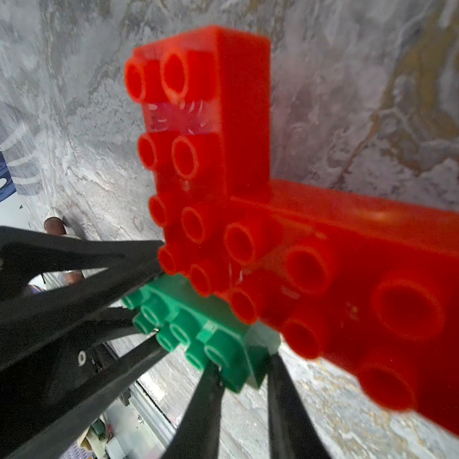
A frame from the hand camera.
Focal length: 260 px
the projecting green oblong brick at (186,327) left/right from fingers (inches): 0.9 to the left
Up/down (gripper camera) from the gripper's centerline to the projecting green oblong brick at (186,327): up
